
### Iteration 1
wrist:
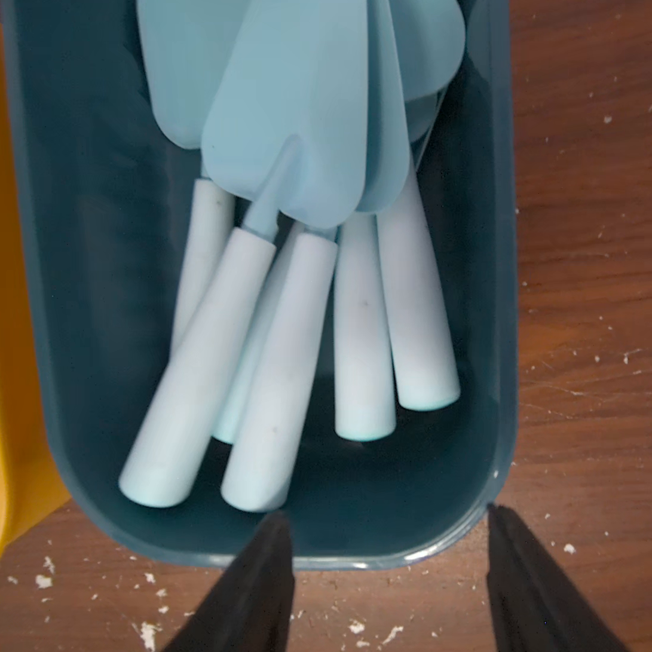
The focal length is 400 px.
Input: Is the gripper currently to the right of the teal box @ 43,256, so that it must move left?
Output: yes
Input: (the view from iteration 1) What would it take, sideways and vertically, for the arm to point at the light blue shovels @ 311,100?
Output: 2.5 cm left, 8.4 cm up

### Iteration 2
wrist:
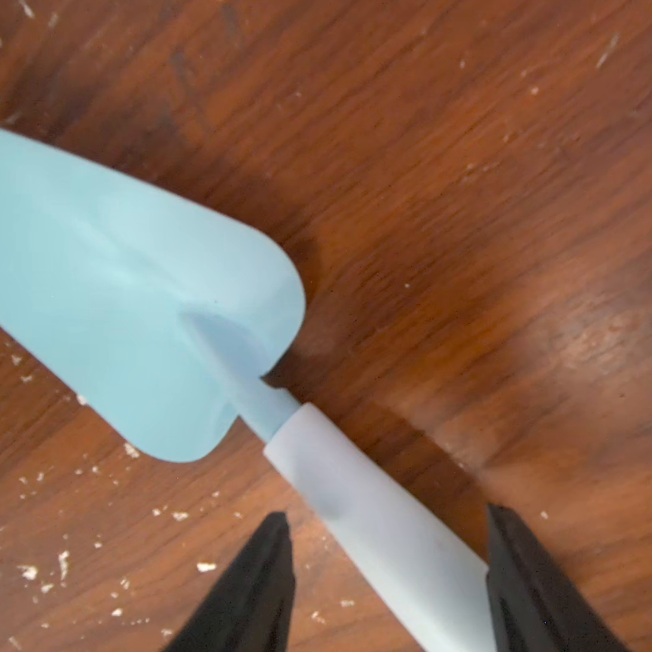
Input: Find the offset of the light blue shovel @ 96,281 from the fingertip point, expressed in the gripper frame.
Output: 8.5 cm left, 4.0 cm up, 4.7 cm forward
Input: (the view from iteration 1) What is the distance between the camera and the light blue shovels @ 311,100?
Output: approximately 14.7 cm
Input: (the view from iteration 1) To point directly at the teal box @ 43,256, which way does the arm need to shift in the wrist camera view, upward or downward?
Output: up
